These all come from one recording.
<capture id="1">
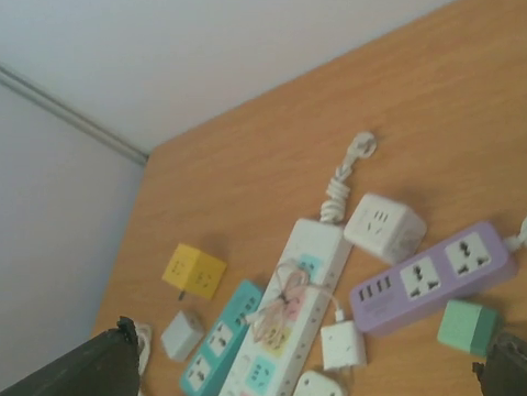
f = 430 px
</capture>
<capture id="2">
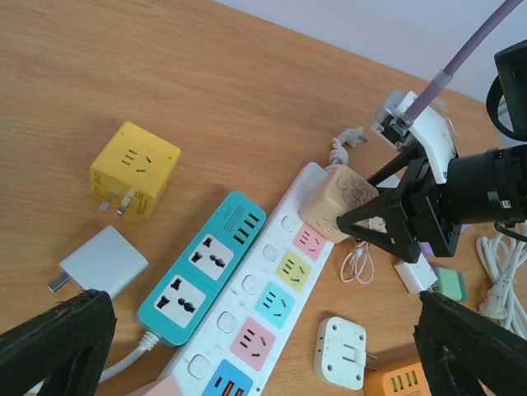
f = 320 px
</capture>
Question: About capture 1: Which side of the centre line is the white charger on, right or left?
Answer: right

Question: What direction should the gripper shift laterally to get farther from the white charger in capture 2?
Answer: right

